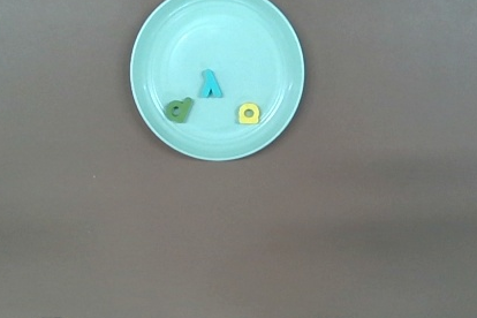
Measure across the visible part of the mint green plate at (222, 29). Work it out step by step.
Physical size ~ 19.8 cm
Edge pixels: (130, 72), (303, 72)
Size in pixels = 303 - 130 = 173 px
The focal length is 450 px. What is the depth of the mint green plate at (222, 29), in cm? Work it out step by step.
Depth = focal length * physical size / size in pixels = 450 * 19.8 / 173 = 51.5 cm
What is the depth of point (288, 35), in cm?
50.3
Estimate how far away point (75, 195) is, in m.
0.567
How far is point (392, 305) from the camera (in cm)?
60.5
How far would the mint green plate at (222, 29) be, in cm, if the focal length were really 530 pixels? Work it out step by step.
Depth = focal length * physical size / size in pixels = 530 * 19.8 / 173 = 60.7 cm
